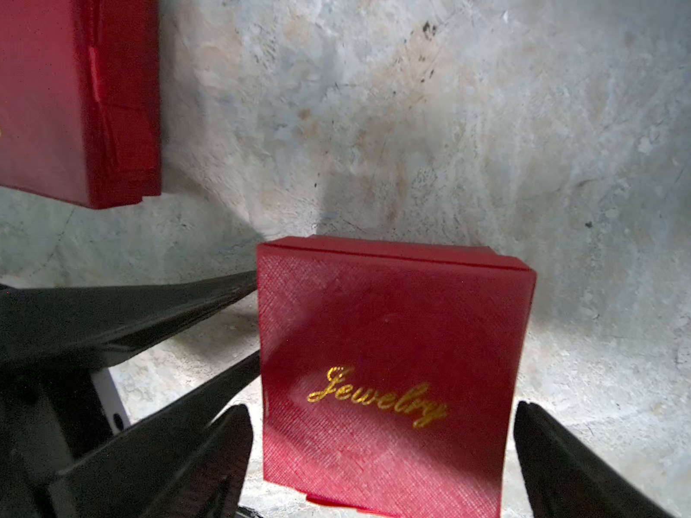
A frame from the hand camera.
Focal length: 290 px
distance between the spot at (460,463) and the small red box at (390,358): 0.039 meters
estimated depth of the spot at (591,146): 0.101 meters
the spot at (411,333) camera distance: 0.085 meters
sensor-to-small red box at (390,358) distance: 0.088 meters
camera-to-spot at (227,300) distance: 0.134 meters
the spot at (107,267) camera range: 0.173 meters
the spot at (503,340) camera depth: 0.079 meters
